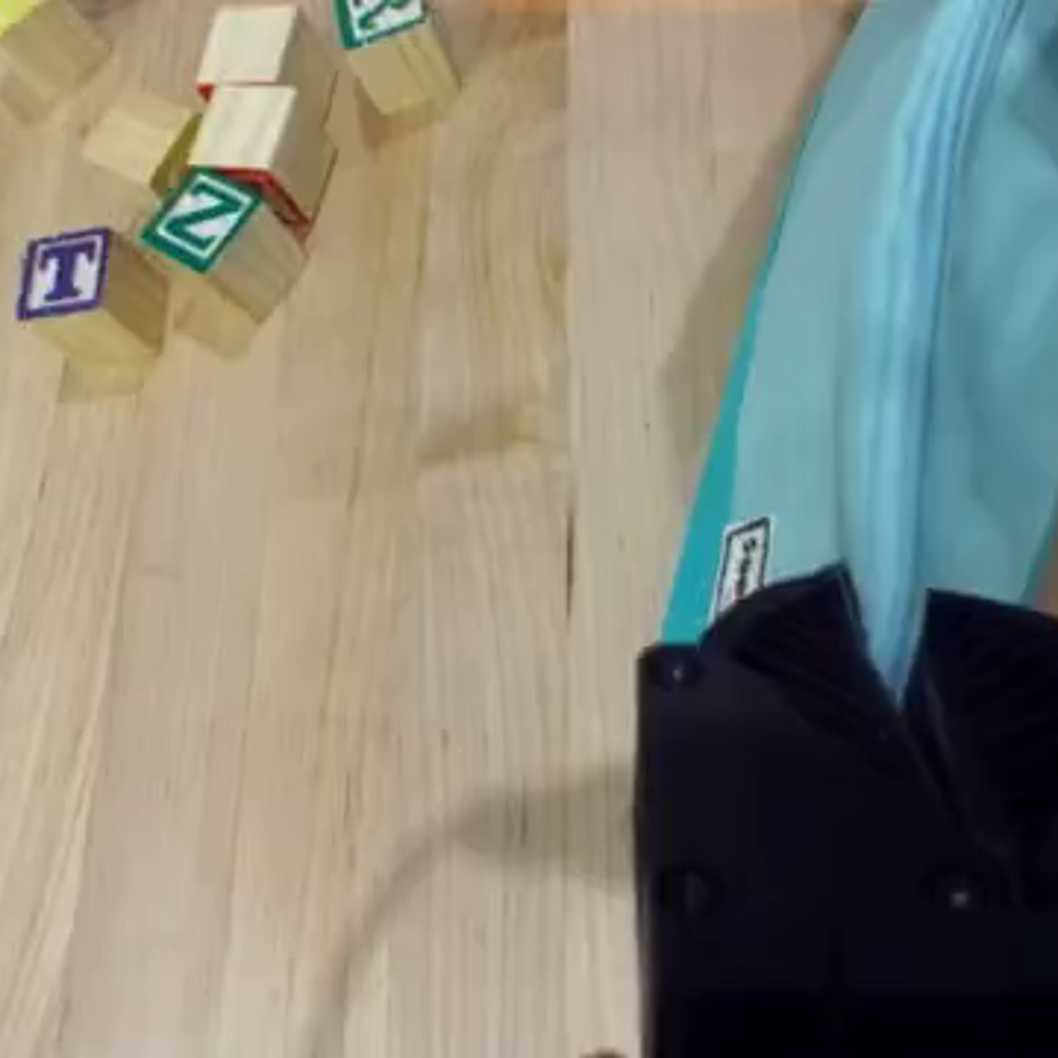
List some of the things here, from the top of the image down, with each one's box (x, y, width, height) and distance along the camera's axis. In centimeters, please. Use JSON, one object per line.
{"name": "wooden letter block", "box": [197, 3, 141, 117], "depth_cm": 33.6}
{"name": "wooden letter block", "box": [188, 85, 147, 147], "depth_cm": 32.4}
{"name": "wooden letter block", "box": [82, 91, 118, 109], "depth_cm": 33.3}
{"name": "wooden letter block", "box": [141, 170, 162, 150], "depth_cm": 31.6}
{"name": "wooden letter block", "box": [18, 226, 150, 135], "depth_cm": 31.8}

